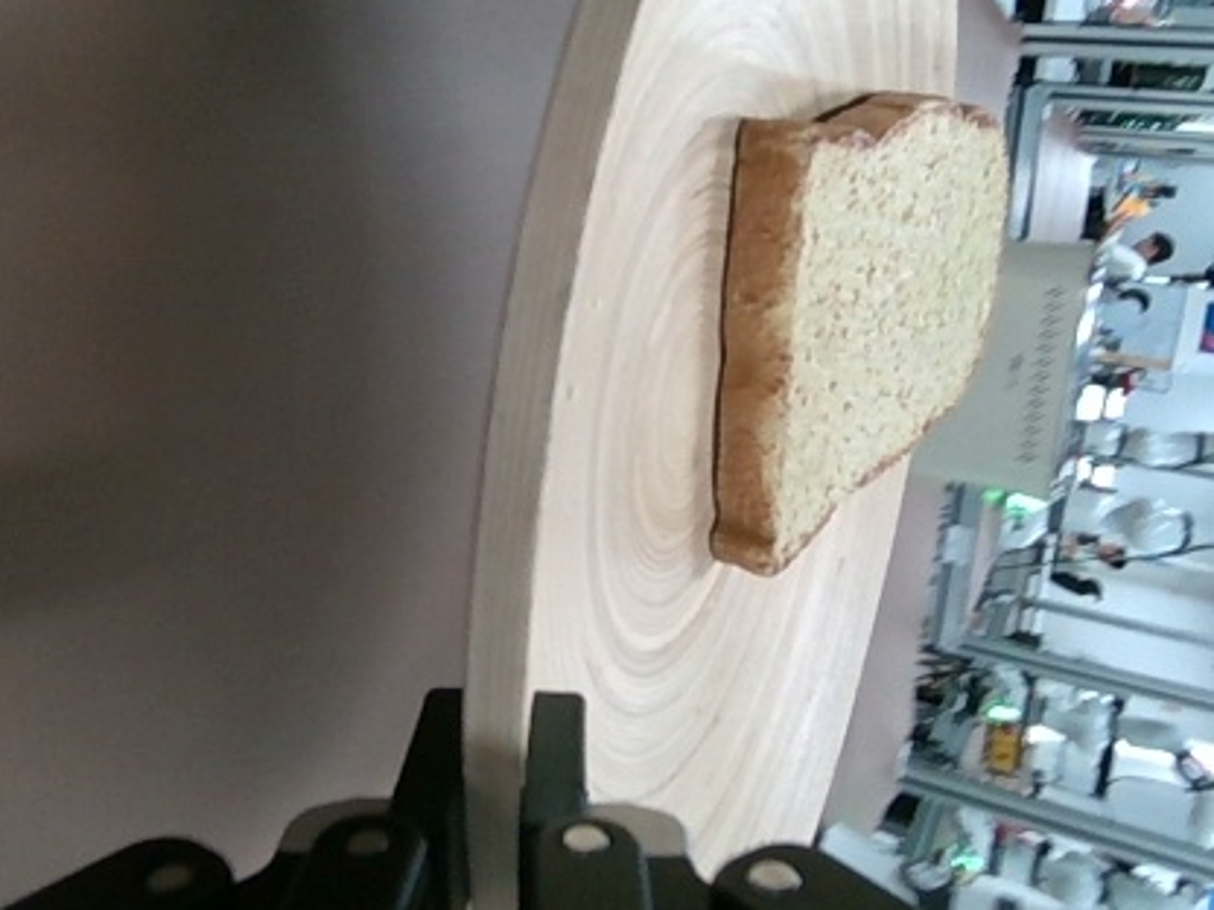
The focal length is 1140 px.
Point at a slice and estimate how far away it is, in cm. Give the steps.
Pixel: (865, 243)
Edges: (840, 502), (879, 95)
Span in the image = sqrt((879 - 840)^2 + (502 - 95)^2) = 409 px
Real span: about 9.7 cm
Distance = focal length * real span / span in the image = 1140 * 9.7 / 409 = 27.0 cm
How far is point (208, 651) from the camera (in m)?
0.30
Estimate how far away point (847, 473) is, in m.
0.28
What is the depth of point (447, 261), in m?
0.38
